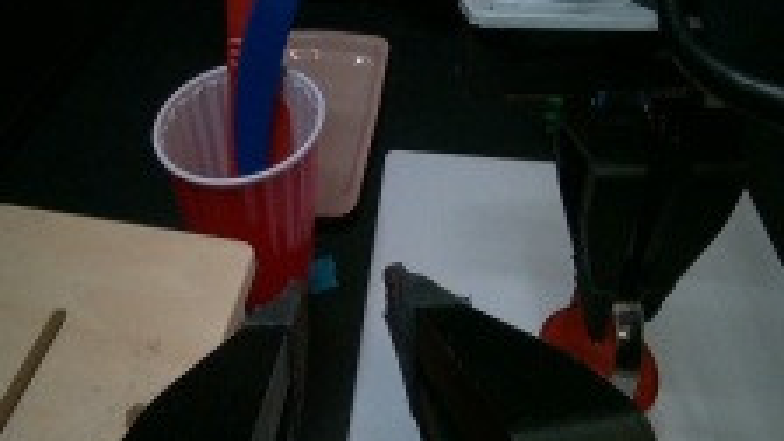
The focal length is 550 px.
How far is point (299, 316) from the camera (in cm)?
12.8
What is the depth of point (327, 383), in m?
0.326
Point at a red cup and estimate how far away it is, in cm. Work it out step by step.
Location: (271, 211)
Edges: (177, 184), (316, 191)
Apparent span = sqrt((316 - 177)^2 + (191 - 184)^2) = 139 px
Real span ≈ 7.5 cm
Distance from the camera = focal length * real span / apparent span = 550 * 7.5 / 139 = 29.7 cm
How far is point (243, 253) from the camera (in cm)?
24.4
